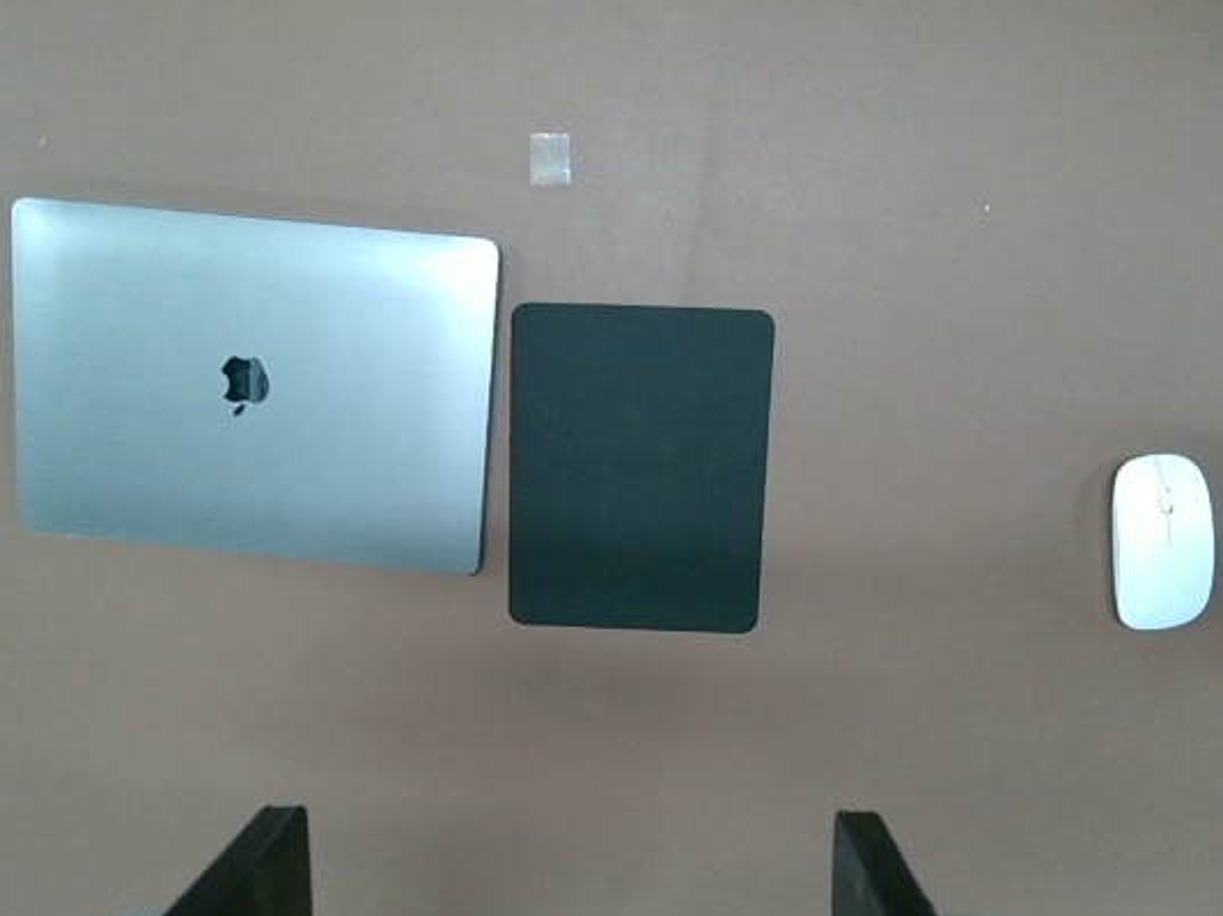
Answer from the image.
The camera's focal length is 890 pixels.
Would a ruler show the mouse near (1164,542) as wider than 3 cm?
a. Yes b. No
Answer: a
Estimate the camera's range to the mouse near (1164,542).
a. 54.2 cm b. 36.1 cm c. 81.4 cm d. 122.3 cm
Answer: a
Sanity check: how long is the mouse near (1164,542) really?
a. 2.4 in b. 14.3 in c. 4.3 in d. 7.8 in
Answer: c
